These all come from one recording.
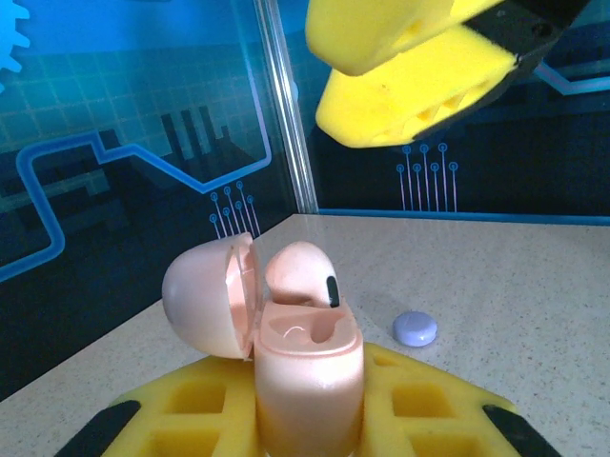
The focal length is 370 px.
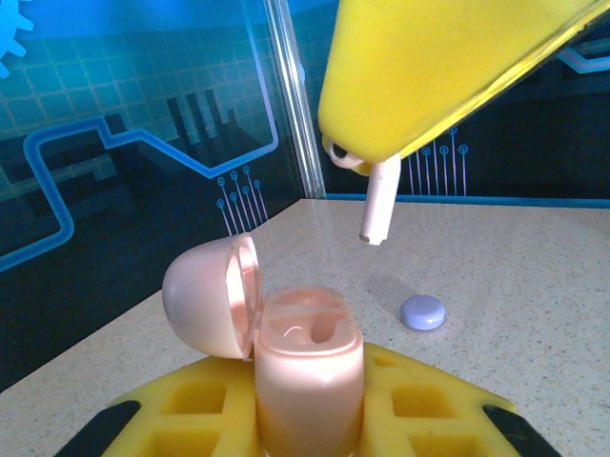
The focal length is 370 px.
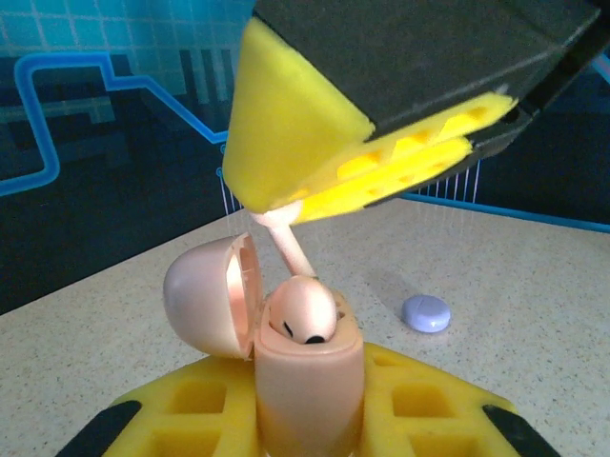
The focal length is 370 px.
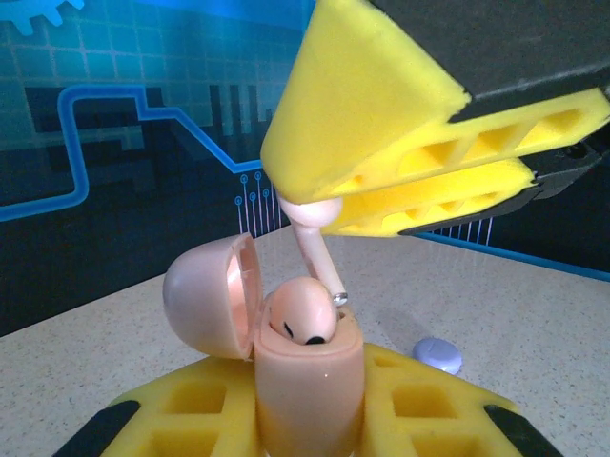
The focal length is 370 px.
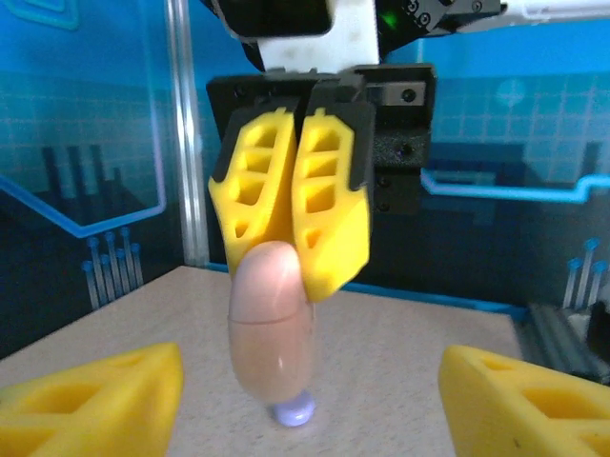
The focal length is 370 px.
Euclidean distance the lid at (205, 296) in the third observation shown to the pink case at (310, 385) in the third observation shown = 2.3 cm
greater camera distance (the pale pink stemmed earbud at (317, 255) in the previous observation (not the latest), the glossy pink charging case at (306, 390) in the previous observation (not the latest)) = the pale pink stemmed earbud
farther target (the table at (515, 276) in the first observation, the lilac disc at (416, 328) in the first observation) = the table
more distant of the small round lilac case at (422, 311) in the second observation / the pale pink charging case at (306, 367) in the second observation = the small round lilac case
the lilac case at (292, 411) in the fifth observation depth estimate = 40.8 cm
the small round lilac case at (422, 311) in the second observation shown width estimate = 5.1 cm
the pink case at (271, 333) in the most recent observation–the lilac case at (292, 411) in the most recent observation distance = 35.5 cm
